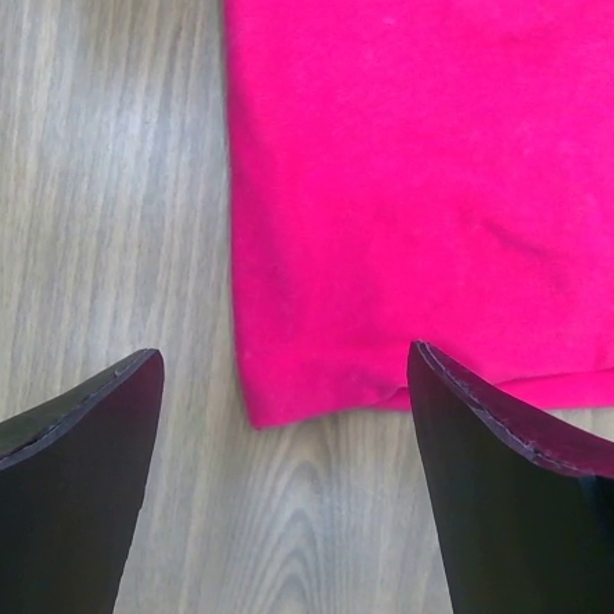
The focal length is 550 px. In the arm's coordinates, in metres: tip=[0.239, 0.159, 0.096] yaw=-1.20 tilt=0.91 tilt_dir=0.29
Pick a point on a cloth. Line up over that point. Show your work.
Cloth: pixel (488, 142)
Going straight down, the gripper lands at: (274, 341)
Error right in the image ≈ 0.086 m
Error up in the image ≈ 0.077 m
Image right, in the arm's axes = (cos(yaw), sin(yaw)) = (cos(-1.20), sin(-1.20)) = (0.362, -0.932)
Image up, in the arm's axes = (-sin(yaw), cos(yaw)) = (0.932, 0.362)
Move = error right × image right + error up × image up = 0.086 × (0.362, -0.932) + 0.077 × (0.932, 0.362) = (0.103, -0.052) m
Target = tip + move = (0.239, 0.159) + (0.103, -0.052) = (0.342, 0.107) m
Length of the move = √(0.103² + (-0.052)²) = 0.115 m
Lined up already (within 0.02 m)? 0.115 ≥ 0.02, so no
